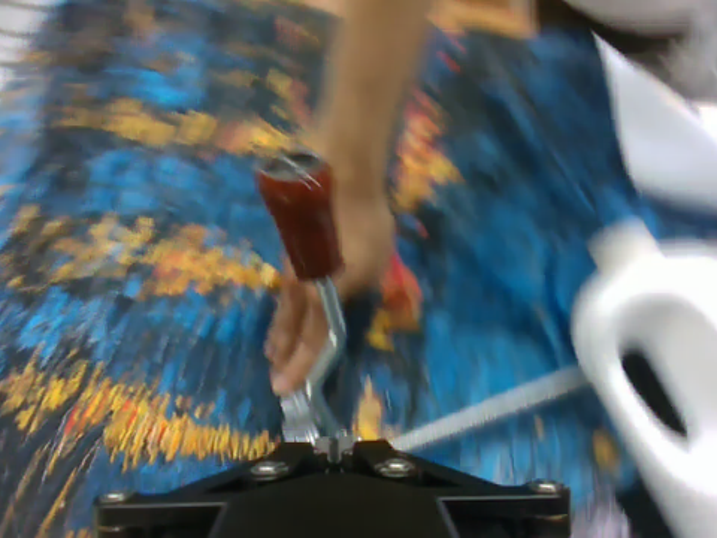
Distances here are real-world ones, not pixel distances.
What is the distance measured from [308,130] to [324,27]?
0.107 metres

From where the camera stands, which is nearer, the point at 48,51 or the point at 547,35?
the point at 547,35

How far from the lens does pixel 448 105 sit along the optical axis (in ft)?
1.819

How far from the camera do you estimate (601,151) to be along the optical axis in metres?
0.521

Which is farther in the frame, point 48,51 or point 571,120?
point 48,51

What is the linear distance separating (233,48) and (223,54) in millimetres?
11

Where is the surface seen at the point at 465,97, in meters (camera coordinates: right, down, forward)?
(0.088, -0.141, 0.556)

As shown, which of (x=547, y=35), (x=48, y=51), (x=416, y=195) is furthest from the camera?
(x=48, y=51)

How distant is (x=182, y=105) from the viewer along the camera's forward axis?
0.593 m

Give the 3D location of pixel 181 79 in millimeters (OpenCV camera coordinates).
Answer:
(-159, -170, 603)

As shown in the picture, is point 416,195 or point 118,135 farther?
point 118,135

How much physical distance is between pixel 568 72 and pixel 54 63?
0.458 m

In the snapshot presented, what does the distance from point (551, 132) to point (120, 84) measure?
1.245ft

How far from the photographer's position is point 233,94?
592 millimetres

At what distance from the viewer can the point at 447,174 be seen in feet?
1.744

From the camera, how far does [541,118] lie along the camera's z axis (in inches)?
21.32

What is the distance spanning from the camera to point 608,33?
22.50 inches

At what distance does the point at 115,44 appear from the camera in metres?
0.623

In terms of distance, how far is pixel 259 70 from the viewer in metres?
0.598

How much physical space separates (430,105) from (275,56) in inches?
5.99

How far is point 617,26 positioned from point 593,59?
0.044 meters

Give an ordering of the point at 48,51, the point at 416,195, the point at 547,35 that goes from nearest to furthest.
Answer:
the point at 416,195, the point at 547,35, the point at 48,51

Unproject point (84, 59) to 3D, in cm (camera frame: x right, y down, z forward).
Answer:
(-25.3, -19.4, 62.0)
